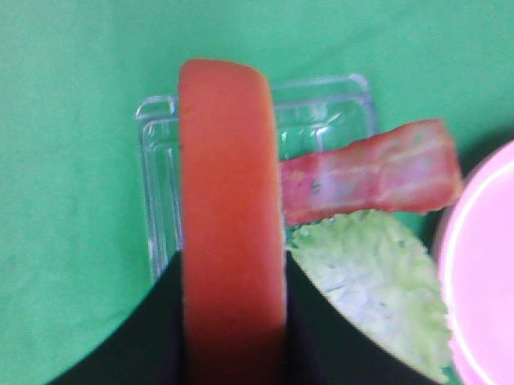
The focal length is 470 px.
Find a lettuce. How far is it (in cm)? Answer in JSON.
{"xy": [364, 260], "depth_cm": 27.5}
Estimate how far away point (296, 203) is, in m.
0.302
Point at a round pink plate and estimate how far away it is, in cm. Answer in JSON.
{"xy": [484, 241], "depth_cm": 31.1}
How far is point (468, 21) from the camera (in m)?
0.333
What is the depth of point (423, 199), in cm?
23.7
